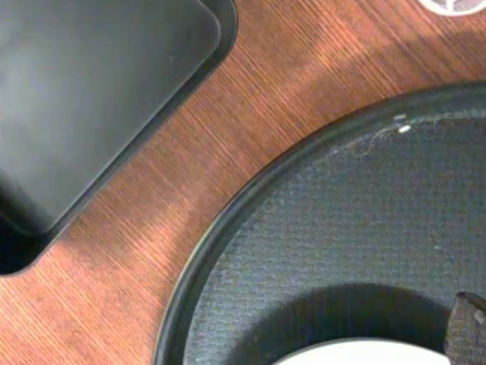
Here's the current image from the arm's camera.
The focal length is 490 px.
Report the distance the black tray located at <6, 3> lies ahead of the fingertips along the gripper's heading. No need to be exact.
21cm

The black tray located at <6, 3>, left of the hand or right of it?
left

